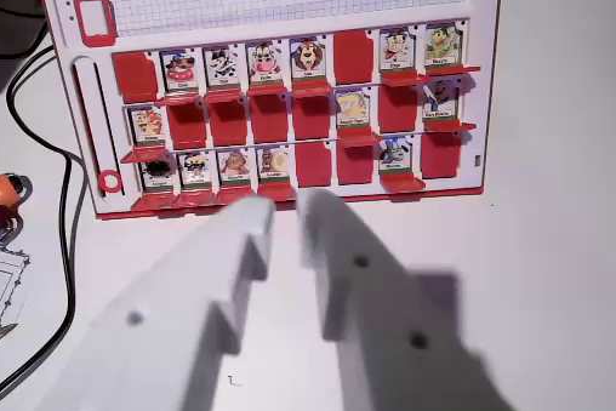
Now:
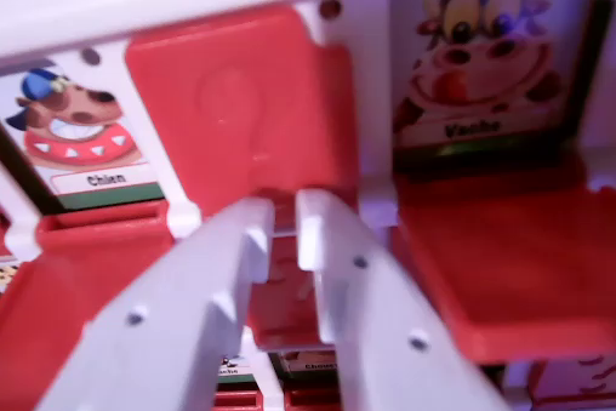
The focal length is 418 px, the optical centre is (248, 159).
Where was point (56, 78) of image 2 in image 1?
[181, 56]
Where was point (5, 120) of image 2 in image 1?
[165, 65]
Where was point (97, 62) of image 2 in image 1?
[193, 52]
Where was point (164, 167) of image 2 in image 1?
[199, 78]
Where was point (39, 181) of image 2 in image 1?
[166, 83]
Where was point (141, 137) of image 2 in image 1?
[196, 69]
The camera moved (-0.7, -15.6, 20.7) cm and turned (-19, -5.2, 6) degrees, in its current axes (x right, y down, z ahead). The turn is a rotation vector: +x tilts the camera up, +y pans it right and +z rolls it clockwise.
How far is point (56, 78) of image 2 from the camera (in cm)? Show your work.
Match in image 1: (181, 56)
Lens distortion: small
With the camera's turn undone = (181, 56) rotated by (19, 5.2, -6) degrees = (193, -101)
Parallax in y = -101 - 78 = -179 px
Pixels from centre = -101 - 159 = -260 px
Depth = (focal length * move down - pixels from centre * move ahead) / parallax = (418 * (-15.6) - (-260) * 20.7) / (-179) = (-6520.8 - (-5382)) / (-179) = -1138.8 / (-179) = 6.4 cm
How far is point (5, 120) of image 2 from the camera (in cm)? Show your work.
Match in image 1: (165, 65)
Lens distortion: small
With the camera's turn undone = (165, 65) rotated by (19, 5.2, -6) degrees = (177, -87)
Parallax in y = -87 - 120 = -207 px
Pixels from centre = -87 - 159 = -246 px
Depth = (focal length * move down - pixels from centre * move ahead) / parallax = (418 * (-15.6) - (-246) * 20.7) / (-207) = (-6520.8 - (-5092.2)) / (-207) = -1428.6 / (-207) = 6.9 cm
